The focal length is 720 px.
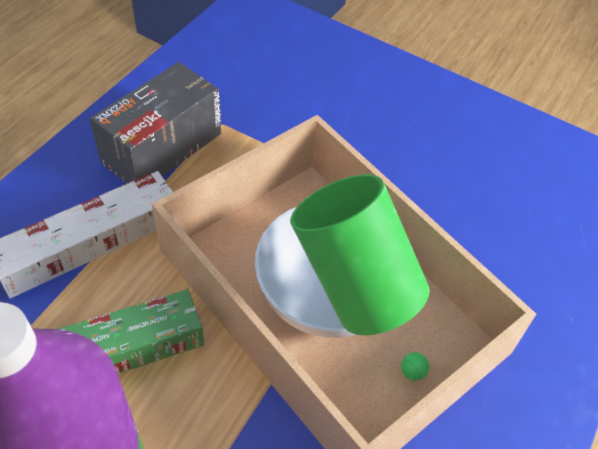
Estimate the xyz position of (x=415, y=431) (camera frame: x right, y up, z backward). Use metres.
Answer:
(0.099, -0.177, -0.608)

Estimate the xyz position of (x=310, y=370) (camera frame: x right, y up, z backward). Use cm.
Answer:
(1.0, -13.3, -65.4)

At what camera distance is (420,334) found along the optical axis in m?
0.681

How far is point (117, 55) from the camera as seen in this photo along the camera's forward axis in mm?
1947

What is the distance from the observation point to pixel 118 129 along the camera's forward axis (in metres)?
0.728

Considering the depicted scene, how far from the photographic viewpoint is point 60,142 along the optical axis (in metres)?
0.809

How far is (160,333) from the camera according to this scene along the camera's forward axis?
632 mm

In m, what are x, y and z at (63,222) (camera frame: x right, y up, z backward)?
(-0.227, 0.002, -0.699)

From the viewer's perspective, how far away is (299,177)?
2.596 feet

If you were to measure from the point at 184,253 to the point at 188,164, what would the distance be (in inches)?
6.53

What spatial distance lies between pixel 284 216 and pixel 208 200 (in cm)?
8.2

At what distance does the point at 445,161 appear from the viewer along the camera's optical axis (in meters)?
0.822

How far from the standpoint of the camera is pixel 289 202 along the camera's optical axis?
770 millimetres

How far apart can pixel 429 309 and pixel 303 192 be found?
18.9cm

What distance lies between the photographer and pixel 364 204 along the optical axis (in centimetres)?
62.0
